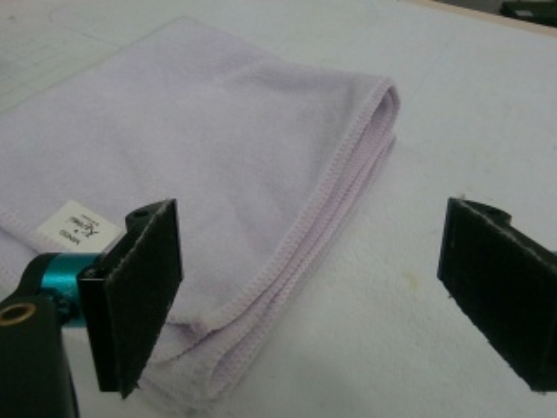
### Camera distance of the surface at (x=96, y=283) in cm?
6.4 centimeters

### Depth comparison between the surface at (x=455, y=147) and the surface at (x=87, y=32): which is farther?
the surface at (x=87, y=32)

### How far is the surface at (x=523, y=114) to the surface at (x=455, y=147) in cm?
6.8 centimeters

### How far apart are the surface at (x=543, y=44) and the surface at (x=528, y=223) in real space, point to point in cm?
21.7 centimeters

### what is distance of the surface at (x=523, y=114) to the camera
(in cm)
26.4 centimeters

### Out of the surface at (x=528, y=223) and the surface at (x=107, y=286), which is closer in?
the surface at (x=107, y=286)

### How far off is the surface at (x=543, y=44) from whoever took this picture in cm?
32.7 centimeters

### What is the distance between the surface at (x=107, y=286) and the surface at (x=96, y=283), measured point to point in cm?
0.2 centimeters

